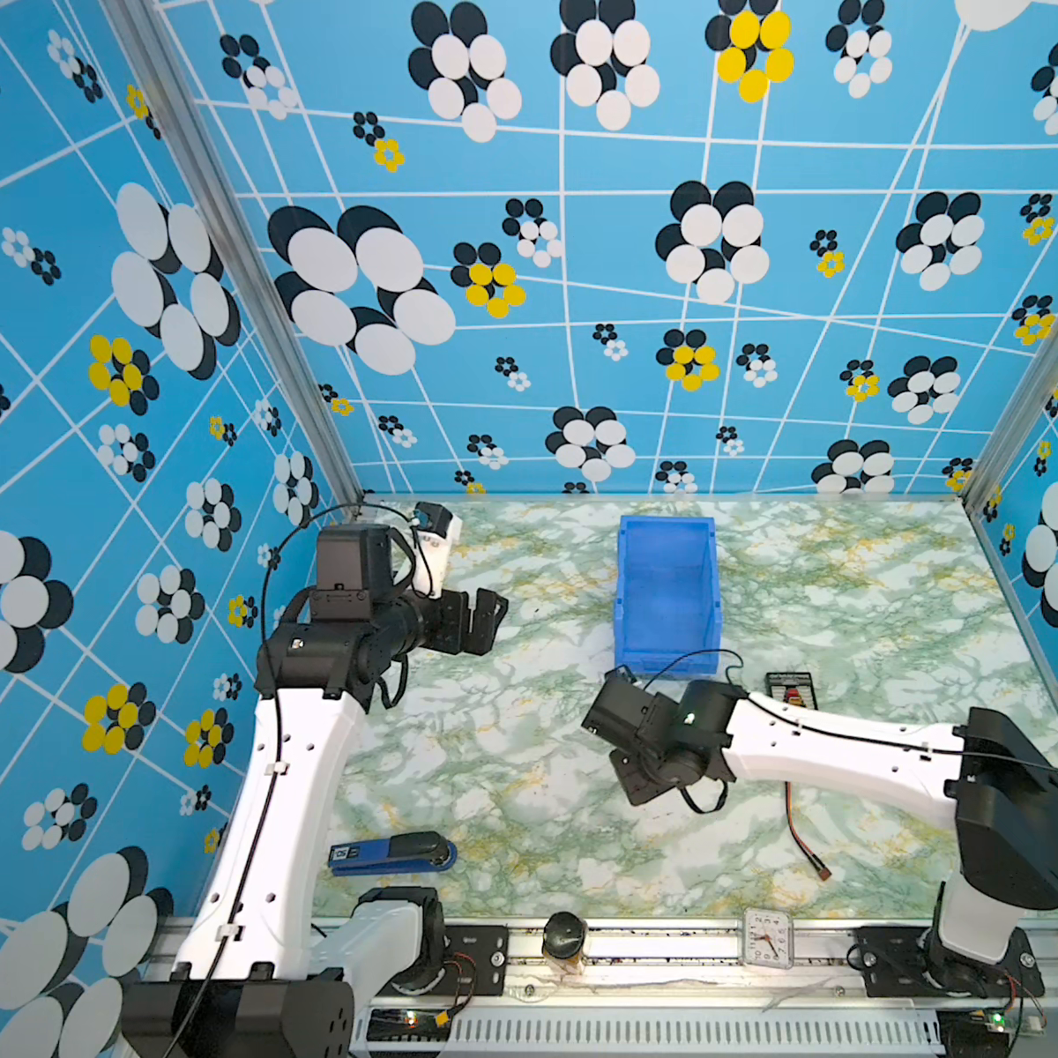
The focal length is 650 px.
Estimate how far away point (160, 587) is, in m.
0.770
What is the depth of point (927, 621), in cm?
105.1
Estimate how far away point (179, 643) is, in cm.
80.1
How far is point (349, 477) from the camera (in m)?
1.214
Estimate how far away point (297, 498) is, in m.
1.086
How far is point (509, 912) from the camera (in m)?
0.788
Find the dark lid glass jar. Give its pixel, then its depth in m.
(564, 934), 0.678 m
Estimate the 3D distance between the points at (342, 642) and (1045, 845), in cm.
52.3
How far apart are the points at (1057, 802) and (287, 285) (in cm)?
107.8
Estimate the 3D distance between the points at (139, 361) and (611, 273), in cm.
60.1
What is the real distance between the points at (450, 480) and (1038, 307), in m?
1.012
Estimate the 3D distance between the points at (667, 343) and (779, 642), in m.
0.506
